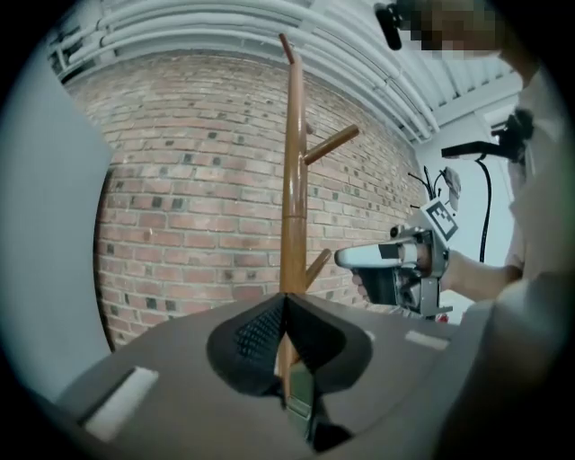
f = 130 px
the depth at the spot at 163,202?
36.9 centimeters.

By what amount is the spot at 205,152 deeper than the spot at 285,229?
27.1 centimeters.

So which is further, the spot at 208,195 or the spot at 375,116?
The spot at 375,116.

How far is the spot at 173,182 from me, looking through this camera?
38.6 centimeters.

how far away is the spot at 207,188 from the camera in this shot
43.0 centimeters.

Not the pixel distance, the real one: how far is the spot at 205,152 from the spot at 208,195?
18.0 centimeters.

